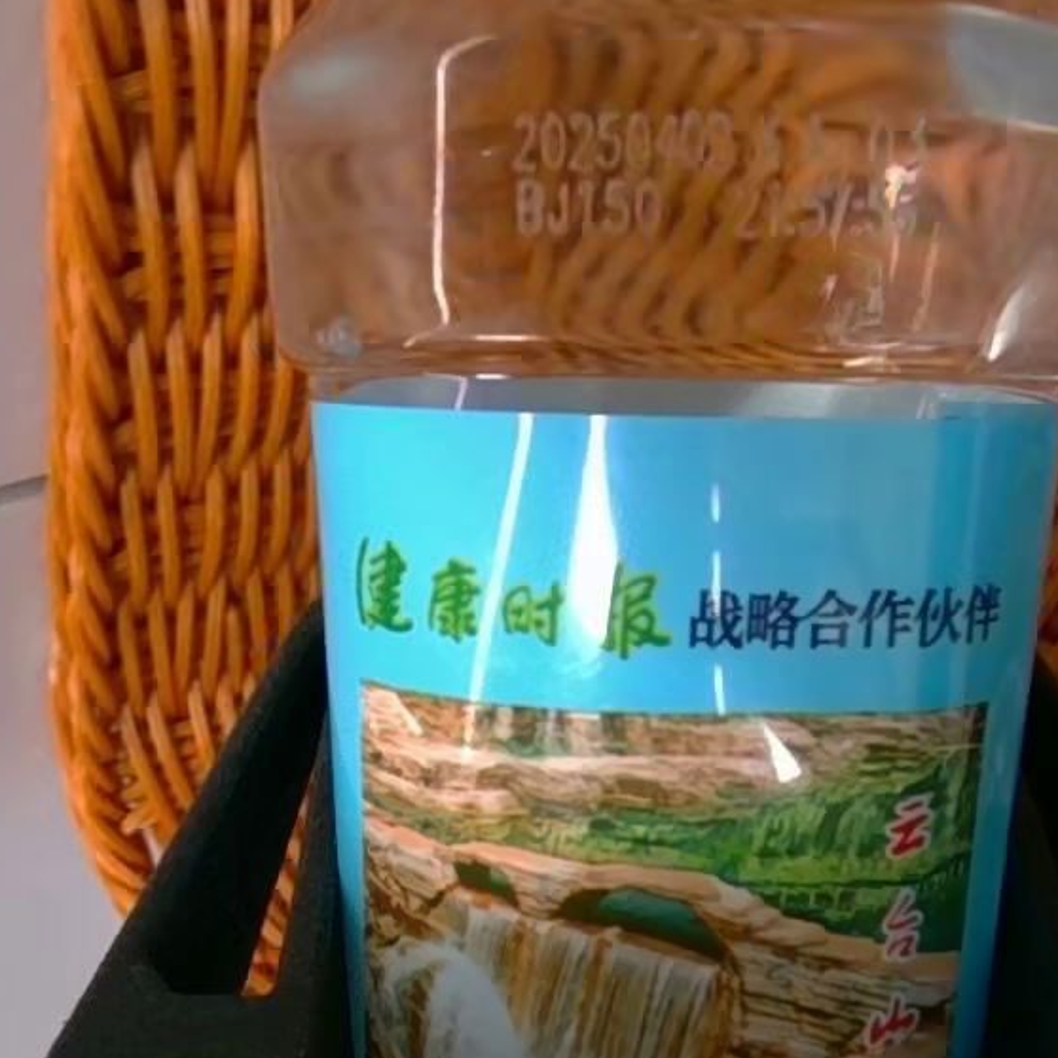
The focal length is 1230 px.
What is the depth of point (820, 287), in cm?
7.7
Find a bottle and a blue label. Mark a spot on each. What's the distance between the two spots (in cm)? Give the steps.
Bottle: pixel (702, 218), depth ≈ 7.6 cm
Blue label: pixel (685, 611), depth ≈ 7.8 cm
Offset across the image ≈ 2.4 cm
Depth offset = 7.8 - 7.6 = 0.2 cm
Straight-line distance = sqrt(offset across the image^2 + depth offset^2) = sqrt(2.4^2 + 0.2^2) = 2.4 cm
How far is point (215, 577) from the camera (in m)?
0.209
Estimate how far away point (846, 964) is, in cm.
8.4
